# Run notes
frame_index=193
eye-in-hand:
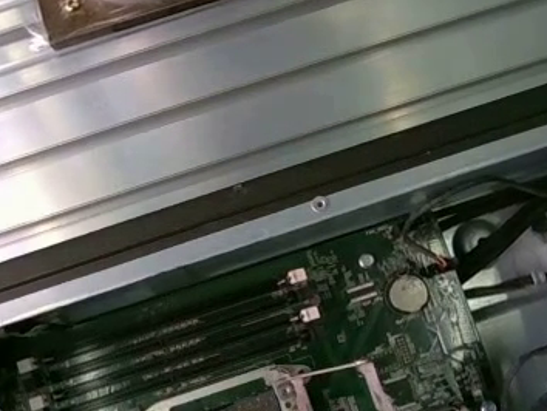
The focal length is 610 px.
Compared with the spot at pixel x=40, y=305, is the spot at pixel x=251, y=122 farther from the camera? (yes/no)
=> yes
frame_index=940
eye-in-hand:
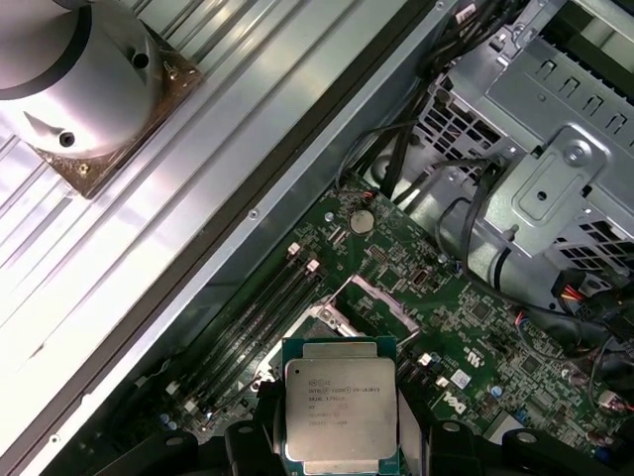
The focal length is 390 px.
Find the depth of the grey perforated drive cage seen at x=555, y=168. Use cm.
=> 25.0cm from the camera.
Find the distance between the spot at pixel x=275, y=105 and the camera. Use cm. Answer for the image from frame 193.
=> It's about 35.7cm away.
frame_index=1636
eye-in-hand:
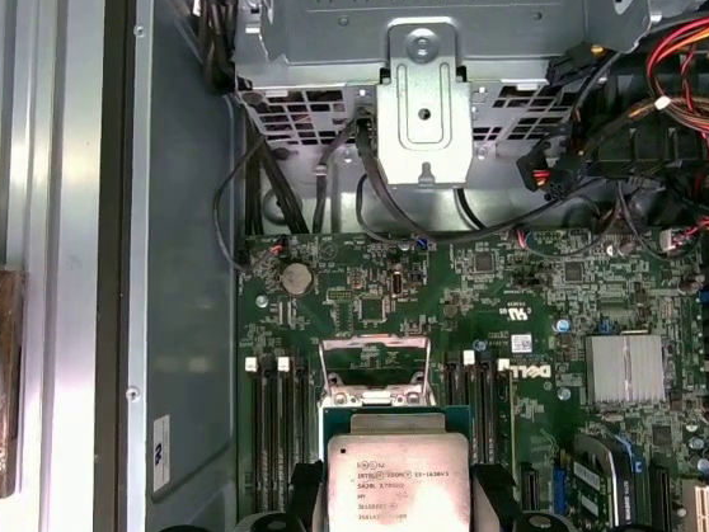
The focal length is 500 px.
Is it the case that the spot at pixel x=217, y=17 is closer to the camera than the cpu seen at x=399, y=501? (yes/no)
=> no
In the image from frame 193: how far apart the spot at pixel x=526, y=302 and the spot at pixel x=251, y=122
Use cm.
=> Around 18.5cm.
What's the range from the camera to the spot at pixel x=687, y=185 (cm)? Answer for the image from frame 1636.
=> That's 31.5cm.
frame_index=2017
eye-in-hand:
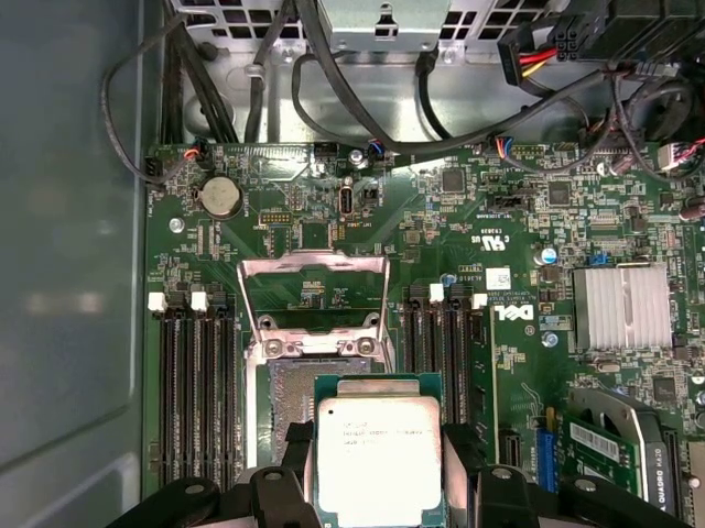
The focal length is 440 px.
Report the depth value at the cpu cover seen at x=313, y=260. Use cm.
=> I'd say 22.5cm.
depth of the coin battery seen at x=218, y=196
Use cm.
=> Roughly 22.5cm.
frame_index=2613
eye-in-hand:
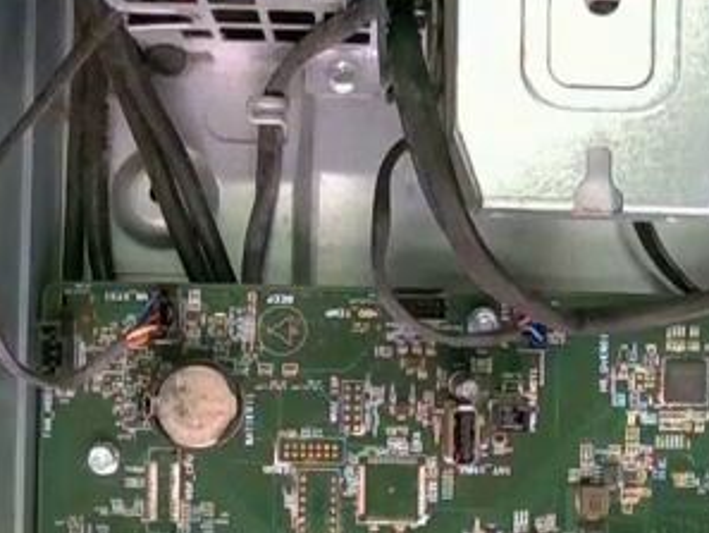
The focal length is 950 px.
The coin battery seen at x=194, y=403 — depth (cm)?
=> 23.1cm or so.
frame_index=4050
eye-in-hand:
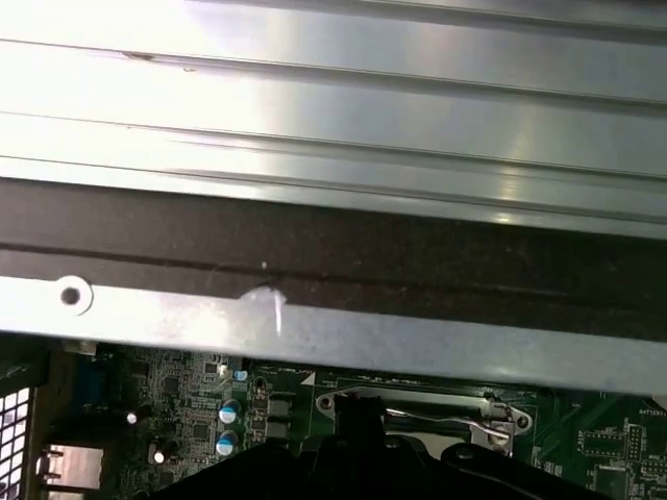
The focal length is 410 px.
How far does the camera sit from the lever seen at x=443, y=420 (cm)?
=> About 19.2cm.
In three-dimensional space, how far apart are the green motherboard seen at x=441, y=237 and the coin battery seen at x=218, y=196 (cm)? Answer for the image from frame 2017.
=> Roughly 11.8cm in a straight line.
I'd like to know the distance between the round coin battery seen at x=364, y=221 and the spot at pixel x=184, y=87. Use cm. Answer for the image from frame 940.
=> 20.4cm or so.
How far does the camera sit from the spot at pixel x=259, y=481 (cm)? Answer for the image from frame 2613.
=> Somewhere near 23.5cm.
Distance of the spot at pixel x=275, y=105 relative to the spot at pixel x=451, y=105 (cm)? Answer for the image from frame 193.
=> The distance is about 10.0cm.
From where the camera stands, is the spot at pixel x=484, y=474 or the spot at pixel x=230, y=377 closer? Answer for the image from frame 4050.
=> The spot at pixel x=484, y=474 is closer.
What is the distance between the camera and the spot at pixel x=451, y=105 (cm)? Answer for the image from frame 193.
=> Maybe 36.0cm.
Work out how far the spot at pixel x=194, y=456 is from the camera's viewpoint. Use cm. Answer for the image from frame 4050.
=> Its depth is about 19.7cm.
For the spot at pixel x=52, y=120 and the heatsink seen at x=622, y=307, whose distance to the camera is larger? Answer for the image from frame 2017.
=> The heatsink seen at x=622, y=307 is further away.
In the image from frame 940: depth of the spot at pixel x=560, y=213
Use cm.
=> Somewhere near 24.8cm.
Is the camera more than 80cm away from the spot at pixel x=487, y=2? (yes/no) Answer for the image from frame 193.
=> no
